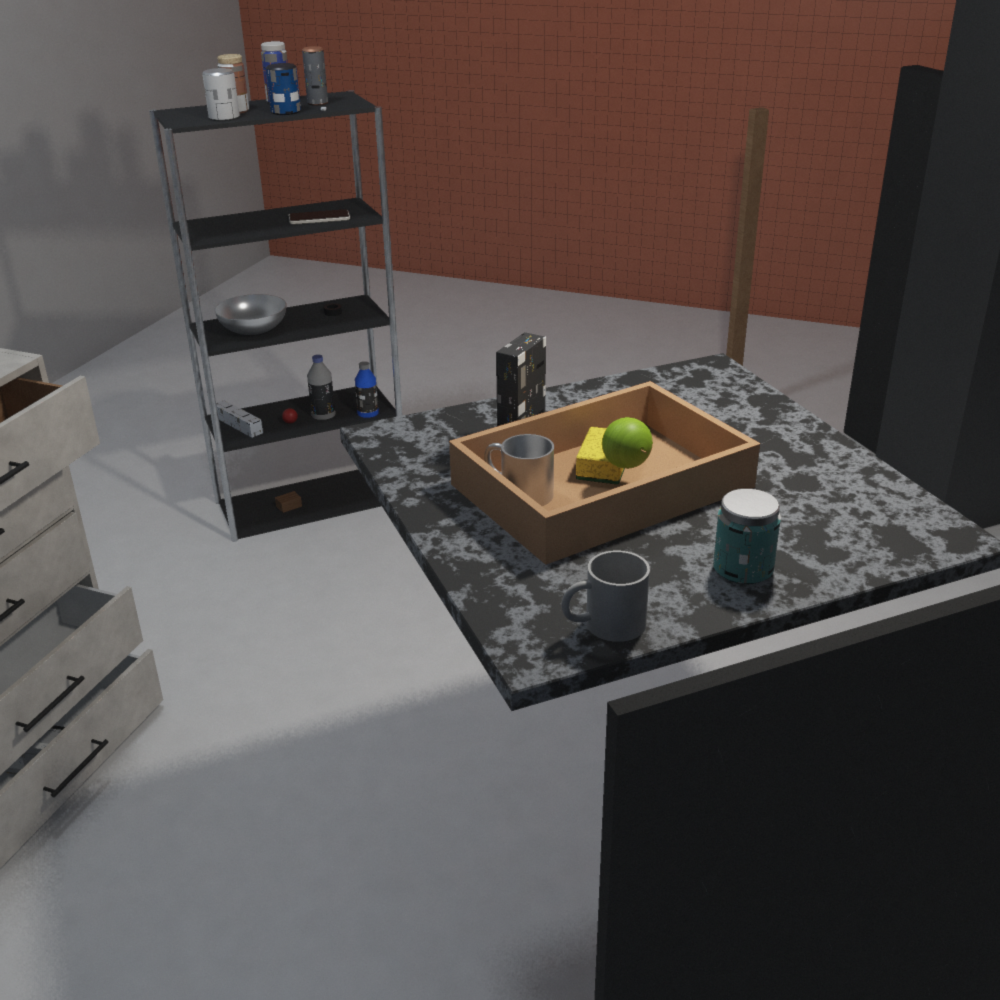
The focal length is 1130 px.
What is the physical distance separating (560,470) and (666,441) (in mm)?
198

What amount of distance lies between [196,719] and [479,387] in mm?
1875

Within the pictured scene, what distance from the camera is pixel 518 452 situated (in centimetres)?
168.7

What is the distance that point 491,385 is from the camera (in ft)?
13.532

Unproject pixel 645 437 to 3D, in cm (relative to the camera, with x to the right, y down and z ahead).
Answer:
(21.1, -9.1, 163.8)

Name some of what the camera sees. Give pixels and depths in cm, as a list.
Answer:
- mug (612, 601): 135.7 cm

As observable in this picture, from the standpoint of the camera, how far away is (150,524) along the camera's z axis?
10.940 ft

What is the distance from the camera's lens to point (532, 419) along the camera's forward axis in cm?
174.2

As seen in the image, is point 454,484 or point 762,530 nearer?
point 762,530

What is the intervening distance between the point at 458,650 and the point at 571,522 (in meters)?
1.339

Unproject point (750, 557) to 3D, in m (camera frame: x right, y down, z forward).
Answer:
(0.324, 0.074, 1.457)

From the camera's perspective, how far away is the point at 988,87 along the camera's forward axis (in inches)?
105.35

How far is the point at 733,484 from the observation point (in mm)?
1671

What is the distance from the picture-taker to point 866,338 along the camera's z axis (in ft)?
11.645

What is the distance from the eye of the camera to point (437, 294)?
4.934 m

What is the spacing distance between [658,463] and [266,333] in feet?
5.319

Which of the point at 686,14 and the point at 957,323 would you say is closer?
the point at 957,323
